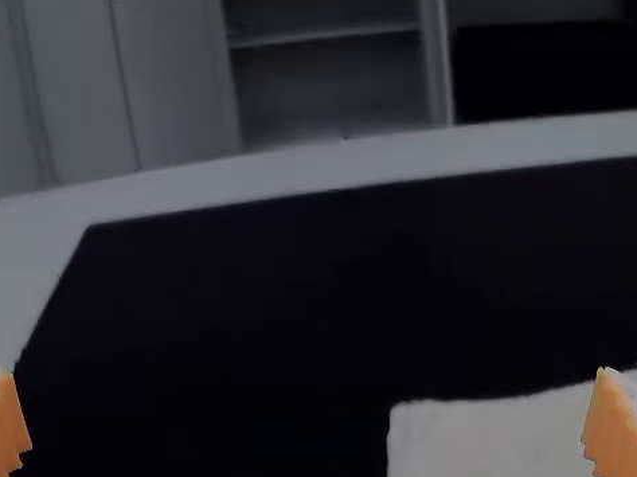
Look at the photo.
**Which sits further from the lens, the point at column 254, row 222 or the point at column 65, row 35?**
point at column 65, row 35

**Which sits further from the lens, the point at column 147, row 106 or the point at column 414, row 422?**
point at column 147, row 106

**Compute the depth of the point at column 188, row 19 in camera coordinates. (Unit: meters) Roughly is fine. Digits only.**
3.4

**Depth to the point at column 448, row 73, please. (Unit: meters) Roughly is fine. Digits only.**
3.2

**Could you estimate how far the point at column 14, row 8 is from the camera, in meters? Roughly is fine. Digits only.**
3.2

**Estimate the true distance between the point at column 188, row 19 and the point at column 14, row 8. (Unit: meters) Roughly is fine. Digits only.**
0.9

